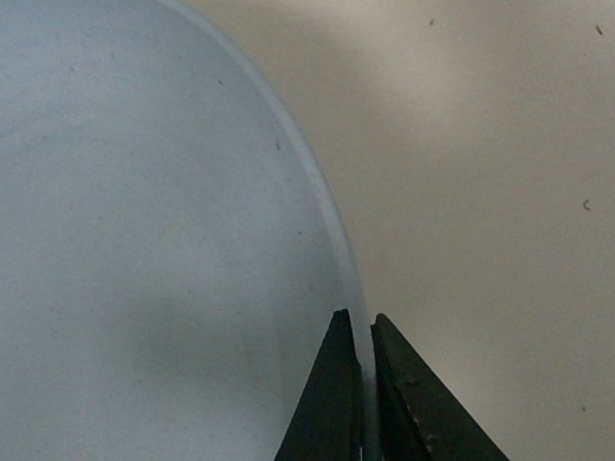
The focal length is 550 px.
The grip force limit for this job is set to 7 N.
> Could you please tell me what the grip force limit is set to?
7 N
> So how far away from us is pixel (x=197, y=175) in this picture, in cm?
13.6
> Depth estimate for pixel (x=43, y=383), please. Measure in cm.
14.9
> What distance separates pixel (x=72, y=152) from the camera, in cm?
15.7
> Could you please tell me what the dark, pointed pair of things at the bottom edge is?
The gripper's fingers
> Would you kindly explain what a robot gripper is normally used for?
It is normally used for grasping, holding and moving objects.
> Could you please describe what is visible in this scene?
A large, round, pale blue-grey object with a raised rim fills the left side of the view, resting over a beige surface with a few dark specks. Two dark, pointed gripper fingers reach up from the bottom edge, one on each side of the rim.
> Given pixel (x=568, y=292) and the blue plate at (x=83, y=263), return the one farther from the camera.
pixel (x=568, y=292)
